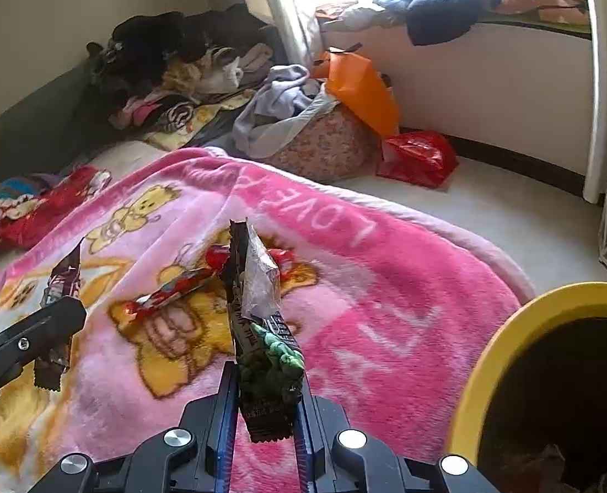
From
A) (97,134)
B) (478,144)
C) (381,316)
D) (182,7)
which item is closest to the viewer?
(381,316)

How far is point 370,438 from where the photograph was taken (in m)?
0.075

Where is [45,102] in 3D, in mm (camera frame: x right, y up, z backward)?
(-1594, 1005, -1561)

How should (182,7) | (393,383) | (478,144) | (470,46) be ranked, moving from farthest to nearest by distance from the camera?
1. (182,7)
2. (478,144)
3. (470,46)
4. (393,383)

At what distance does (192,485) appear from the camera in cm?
5.7

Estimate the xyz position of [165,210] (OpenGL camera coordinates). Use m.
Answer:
(-0.233, 0.065, -0.544)

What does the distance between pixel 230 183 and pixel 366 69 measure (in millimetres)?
1113

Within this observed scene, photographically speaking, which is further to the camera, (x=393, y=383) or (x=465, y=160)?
(x=465, y=160)

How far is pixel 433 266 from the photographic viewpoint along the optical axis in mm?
281

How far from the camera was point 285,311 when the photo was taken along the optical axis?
11.48 inches

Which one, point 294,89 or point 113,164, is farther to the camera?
point 294,89

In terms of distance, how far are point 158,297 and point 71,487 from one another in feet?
0.987

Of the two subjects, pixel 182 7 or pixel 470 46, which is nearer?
pixel 470 46

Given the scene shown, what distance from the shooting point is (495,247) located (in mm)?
302

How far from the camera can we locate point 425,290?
0.869 feet

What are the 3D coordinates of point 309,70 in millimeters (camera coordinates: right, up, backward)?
(51, 872, -1518)

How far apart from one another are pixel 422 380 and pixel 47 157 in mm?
2276

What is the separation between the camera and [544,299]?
0.653 feet

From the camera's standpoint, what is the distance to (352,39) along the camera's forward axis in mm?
1489

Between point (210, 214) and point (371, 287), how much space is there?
0.267 metres

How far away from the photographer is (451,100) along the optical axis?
1319 millimetres

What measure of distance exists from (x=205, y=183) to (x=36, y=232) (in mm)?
717

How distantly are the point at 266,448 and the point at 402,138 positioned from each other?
1.470 meters
